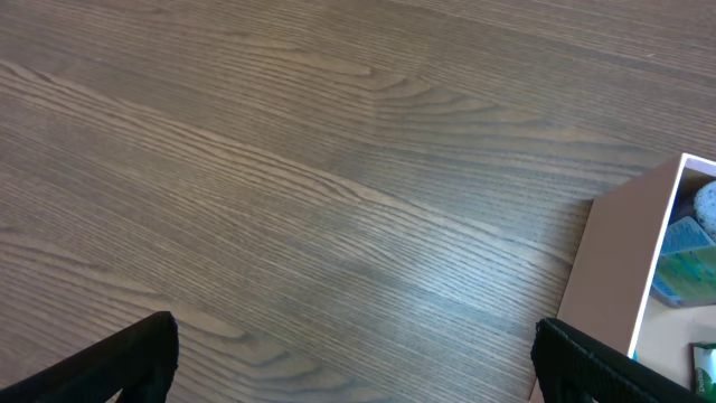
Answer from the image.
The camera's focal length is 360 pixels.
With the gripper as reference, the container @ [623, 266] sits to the right.
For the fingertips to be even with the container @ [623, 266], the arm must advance 0.123m.
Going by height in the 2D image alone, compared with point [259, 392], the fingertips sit higher.
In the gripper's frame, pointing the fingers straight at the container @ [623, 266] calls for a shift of 0.174m right and 0.069m down.
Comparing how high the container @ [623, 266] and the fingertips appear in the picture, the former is higher.
